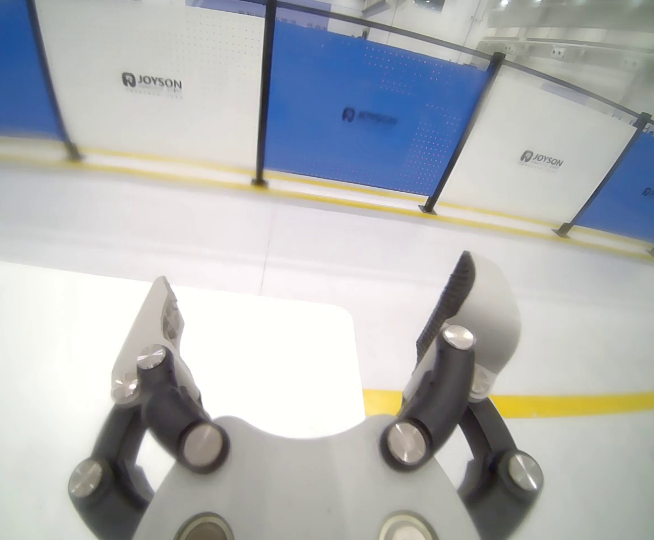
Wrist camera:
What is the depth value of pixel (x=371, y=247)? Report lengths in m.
About 1.72 m
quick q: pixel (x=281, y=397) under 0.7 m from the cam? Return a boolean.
True
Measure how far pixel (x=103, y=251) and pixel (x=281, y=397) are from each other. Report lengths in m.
About 1.43 m
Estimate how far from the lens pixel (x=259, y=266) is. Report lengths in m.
About 1.42 m
